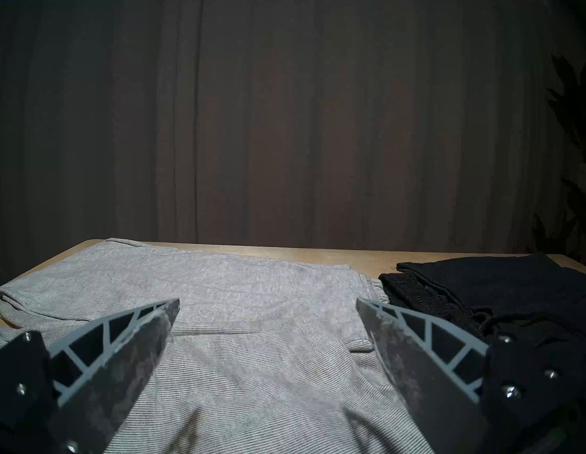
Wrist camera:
distance from camera to the spot at <24, 190> = 86.0 cm.
range to the spot at <392, 435> = 11.8 cm.
the spot at <140, 316>-to-spot at <127, 16> depth gap = 69.3 cm.
